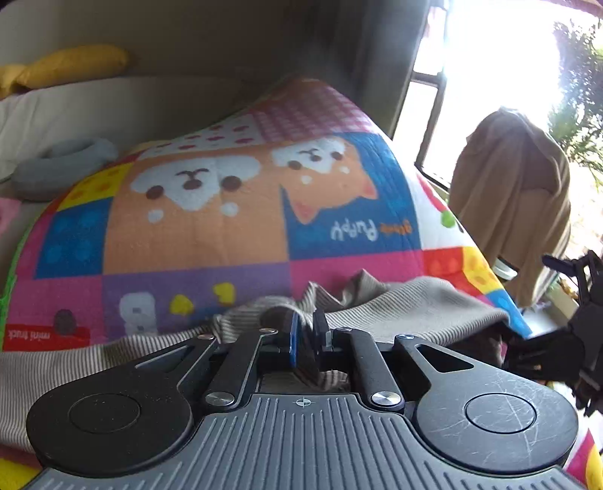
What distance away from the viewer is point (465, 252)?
0.390 metres

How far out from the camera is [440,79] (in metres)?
2.029

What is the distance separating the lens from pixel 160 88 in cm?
66.6

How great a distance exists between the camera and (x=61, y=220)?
23.7cm

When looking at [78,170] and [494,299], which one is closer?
[494,299]

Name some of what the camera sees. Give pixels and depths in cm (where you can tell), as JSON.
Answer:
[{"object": "striped garment", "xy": [400, 309]}, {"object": "puppy blanket", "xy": [211, 226], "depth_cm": 26.9}]

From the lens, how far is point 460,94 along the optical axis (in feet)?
6.422

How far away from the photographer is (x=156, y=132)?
0.702 meters

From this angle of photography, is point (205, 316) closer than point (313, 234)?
Yes

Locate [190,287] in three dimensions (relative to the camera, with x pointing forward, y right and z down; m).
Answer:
(0.244, -0.103, 0.033)

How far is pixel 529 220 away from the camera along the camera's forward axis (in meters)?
0.763

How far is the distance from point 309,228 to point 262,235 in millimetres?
52

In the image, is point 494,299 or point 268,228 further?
point 494,299

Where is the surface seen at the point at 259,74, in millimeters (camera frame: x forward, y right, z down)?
(884, -159, -652)

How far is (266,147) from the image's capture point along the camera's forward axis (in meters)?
0.350

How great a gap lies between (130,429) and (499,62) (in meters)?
2.682

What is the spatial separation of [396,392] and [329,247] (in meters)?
0.246

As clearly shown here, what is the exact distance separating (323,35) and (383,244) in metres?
0.734
